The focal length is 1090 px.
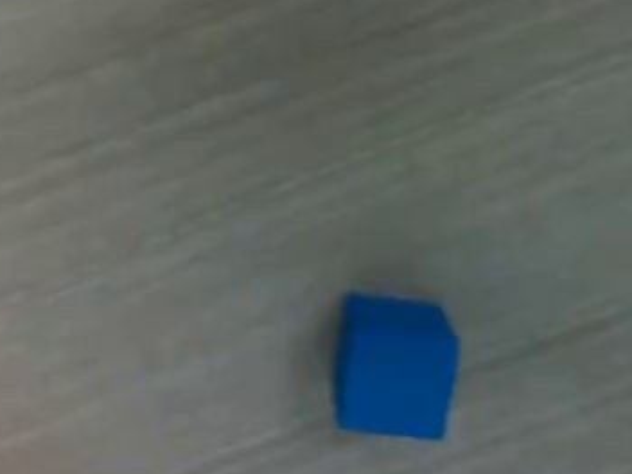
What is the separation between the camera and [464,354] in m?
0.284

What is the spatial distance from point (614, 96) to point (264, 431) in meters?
0.123

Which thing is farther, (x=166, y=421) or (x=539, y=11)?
(x=166, y=421)

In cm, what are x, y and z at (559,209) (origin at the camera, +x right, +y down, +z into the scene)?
(6.1, -0.7, 27.4)

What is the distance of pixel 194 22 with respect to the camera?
0.842ft

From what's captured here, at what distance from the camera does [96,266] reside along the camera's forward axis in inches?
10.73

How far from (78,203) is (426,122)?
0.086 m

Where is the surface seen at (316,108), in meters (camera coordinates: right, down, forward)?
(0.000, -0.031, 0.264)

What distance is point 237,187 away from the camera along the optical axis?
0.268 meters

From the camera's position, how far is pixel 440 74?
0.863 ft

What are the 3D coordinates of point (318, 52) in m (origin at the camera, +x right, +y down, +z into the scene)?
(0.001, -0.044, 0.260)

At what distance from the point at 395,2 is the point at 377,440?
0.113 meters

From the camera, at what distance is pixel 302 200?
0.886 feet

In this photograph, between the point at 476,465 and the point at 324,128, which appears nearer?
the point at 324,128

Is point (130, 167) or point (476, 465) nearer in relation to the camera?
point (130, 167)

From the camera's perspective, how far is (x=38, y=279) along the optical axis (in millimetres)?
273

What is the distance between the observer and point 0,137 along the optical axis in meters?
0.262

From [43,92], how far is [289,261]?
7.1 cm

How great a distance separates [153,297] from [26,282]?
3.0cm

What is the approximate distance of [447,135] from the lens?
0.877 feet

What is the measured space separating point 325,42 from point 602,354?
0.358 feet
